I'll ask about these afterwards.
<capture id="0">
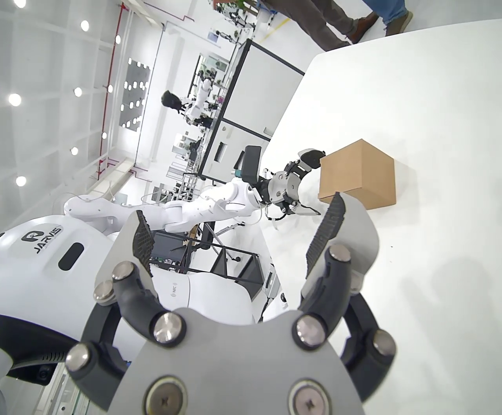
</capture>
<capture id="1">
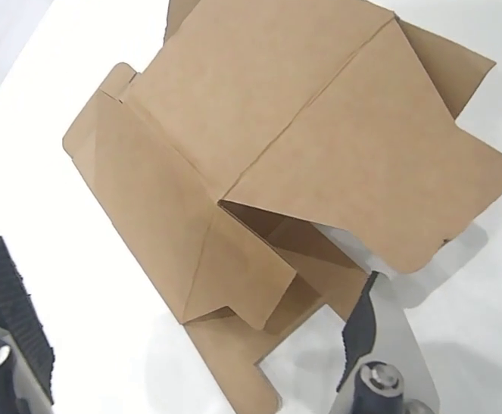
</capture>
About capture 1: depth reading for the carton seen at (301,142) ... 12.2 cm
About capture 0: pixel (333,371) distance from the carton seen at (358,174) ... 27.3 cm
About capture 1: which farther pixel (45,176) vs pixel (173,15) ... pixel (45,176)
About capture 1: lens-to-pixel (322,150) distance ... 11.9 cm
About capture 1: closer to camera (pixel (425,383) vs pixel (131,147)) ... pixel (425,383)
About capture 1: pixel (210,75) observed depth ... 14.8 cm
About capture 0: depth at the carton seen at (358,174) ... 26.5 cm
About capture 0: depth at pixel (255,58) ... 84.7 cm
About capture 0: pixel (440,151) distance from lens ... 23.9 cm
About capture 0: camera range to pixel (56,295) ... 30.4 cm
